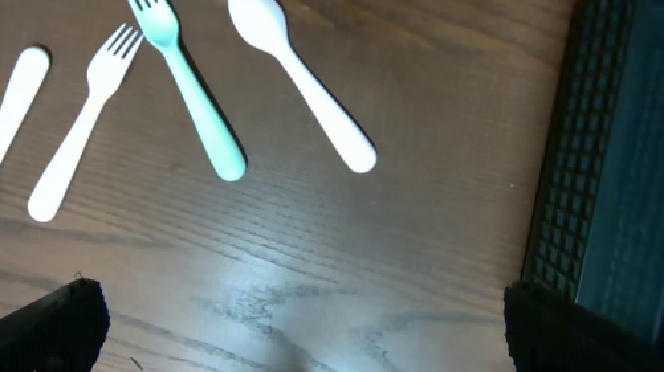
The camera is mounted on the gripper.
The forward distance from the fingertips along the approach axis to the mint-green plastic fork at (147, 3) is 0.250 meters.
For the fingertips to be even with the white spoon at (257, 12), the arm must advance 0.244 meters.
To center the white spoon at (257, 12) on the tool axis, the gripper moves 0.030 meters to the left and 0.027 meters up.
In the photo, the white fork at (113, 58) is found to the left of the gripper.
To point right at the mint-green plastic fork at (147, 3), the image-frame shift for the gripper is up.
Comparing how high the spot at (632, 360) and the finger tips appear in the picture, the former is lower.
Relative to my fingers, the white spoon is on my left.
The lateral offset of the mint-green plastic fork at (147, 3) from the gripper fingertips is 0.109 meters to the left.
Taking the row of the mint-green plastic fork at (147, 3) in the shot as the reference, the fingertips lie below it.
